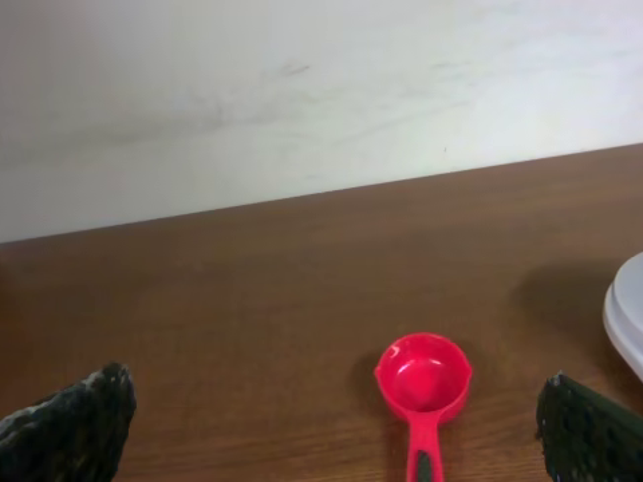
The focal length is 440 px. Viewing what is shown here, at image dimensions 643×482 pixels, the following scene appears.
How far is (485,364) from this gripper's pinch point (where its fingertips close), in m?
0.242

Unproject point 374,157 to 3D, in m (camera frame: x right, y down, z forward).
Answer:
(0.076, -0.119, 0.618)

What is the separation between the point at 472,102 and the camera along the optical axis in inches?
22.69

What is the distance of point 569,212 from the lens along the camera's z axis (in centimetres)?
45.8

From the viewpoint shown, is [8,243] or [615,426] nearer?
[615,426]

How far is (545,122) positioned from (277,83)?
1.214 feet

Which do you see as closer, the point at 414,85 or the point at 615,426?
the point at 615,426

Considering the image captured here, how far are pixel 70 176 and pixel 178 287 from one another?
0.305 m

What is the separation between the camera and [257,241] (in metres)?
0.533

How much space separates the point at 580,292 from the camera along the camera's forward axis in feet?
1.133

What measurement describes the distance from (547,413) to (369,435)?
204 mm

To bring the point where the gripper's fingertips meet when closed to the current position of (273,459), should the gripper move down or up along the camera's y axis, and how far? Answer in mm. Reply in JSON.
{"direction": "down", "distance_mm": 104}

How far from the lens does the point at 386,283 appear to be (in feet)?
1.340

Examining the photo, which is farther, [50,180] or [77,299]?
[50,180]

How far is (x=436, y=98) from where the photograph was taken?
0.576 meters

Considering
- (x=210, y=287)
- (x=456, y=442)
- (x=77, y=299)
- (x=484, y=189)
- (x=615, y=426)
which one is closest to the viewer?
(x=615, y=426)

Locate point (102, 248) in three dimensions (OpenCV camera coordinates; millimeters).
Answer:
(-295, 10, 600)

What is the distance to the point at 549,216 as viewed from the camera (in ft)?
1.499

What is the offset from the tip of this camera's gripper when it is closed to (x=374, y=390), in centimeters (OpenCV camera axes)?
(3.4, 7.1, 20.9)

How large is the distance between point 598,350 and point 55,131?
2.233ft

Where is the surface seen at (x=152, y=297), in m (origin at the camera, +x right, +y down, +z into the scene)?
(-0.177, 0.060, 0.465)

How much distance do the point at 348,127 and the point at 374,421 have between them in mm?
419

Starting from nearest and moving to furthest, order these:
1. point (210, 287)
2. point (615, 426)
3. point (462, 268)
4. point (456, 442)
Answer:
1. point (615, 426)
2. point (456, 442)
3. point (462, 268)
4. point (210, 287)

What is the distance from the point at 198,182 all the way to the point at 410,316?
40.6 centimetres

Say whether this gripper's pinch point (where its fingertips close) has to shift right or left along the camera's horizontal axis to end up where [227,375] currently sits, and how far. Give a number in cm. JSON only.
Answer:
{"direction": "left", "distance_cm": 7.8}

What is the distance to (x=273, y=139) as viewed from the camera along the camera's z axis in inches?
24.00

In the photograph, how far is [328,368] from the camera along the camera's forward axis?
13.01 inches
